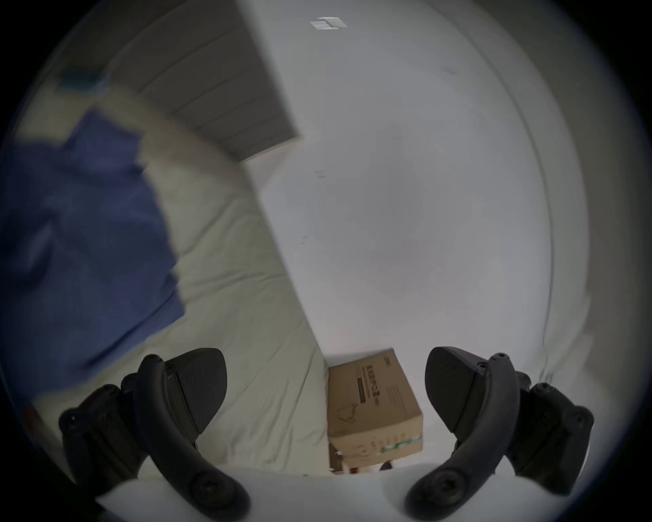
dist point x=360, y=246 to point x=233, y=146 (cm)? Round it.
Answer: 88 cm
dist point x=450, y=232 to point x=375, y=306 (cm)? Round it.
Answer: 70 cm
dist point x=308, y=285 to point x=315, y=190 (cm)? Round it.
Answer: 58 cm
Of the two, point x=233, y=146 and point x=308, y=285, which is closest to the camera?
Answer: point x=233, y=146
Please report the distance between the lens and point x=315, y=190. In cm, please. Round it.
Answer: 107 cm
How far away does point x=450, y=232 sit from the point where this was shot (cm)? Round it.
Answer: 111 cm
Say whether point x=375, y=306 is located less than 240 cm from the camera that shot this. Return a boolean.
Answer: true
